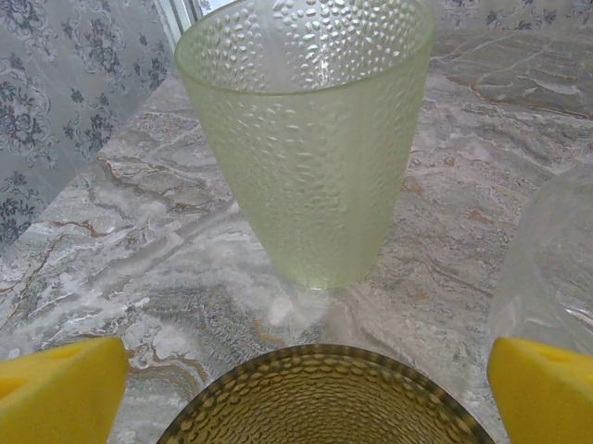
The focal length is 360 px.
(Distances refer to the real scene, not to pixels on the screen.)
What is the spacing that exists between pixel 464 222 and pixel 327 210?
0.363 feet

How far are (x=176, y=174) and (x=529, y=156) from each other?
232 mm

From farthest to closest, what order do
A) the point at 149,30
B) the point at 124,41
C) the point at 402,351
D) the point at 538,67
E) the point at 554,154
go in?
the point at 149,30 > the point at 124,41 > the point at 538,67 > the point at 554,154 > the point at 402,351

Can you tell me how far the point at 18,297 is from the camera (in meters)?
0.20

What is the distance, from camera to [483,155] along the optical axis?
230 millimetres

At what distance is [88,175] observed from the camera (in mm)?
264

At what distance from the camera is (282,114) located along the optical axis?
0.09 m

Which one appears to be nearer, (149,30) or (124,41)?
(124,41)

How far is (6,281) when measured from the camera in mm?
208

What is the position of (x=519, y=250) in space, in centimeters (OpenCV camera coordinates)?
(11.1, 1.4, 18.3)

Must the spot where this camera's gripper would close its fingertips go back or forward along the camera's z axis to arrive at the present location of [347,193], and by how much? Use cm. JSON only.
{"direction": "forward", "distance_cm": 2.4}

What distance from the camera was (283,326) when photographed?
17.1 cm

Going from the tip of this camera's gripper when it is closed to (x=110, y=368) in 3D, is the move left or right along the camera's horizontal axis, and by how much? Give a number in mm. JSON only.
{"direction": "left", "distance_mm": 48}

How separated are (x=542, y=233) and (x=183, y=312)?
18.9 cm

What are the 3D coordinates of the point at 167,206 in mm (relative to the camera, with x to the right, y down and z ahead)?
(-86, -10, 233)

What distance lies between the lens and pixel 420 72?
0.10m

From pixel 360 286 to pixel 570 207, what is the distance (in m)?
0.12

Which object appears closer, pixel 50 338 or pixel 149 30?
pixel 50 338

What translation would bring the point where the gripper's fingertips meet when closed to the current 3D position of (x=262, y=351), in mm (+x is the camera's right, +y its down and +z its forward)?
(-19, 23, 71)

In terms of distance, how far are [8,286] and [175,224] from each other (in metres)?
0.10

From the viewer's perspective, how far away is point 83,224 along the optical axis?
0.23 m

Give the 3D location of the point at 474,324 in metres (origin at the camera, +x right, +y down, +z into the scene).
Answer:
(0.077, 0.045, 0.161)

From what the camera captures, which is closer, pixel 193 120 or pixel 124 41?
pixel 193 120

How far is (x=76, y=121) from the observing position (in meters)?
0.33

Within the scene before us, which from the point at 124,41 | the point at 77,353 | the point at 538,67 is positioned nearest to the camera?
the point at 77,353

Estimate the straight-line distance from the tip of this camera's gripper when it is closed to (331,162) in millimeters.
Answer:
54

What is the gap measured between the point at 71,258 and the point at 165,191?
6.8cm
